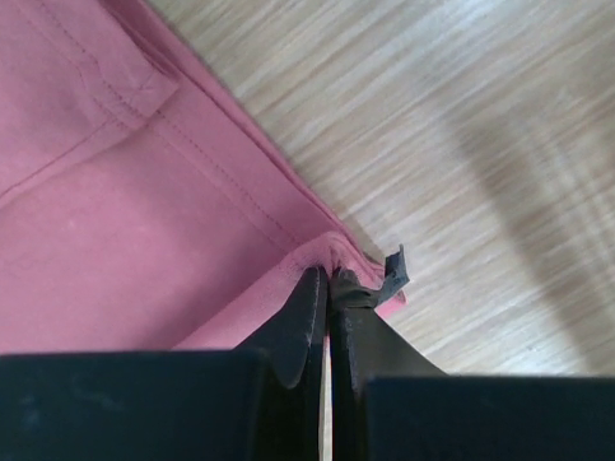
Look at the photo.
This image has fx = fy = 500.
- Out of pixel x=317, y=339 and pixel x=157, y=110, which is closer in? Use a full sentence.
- When pixel x=317, y=339 and pixel x=157, y=110 are compared by distance to the camera, the closer is pixel x=317, y=339.
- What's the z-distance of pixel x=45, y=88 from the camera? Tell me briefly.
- In camera coordinates, pixel x=45, y=88 has a depth of 6.0 inches.
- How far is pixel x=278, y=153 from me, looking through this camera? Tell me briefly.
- Looking through the camera, pixel x=278, y=153 is about 6.3 inches away.
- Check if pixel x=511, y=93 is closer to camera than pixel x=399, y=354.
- no
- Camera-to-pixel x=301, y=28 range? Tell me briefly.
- Along the camera's viewing axis, pixel x=301, y=28 is 5.6 inches out.
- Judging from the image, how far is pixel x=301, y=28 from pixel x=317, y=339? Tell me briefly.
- distance from pixel x=301, y=28 to pixel x=317, y=339 is roughly 3.7 inches
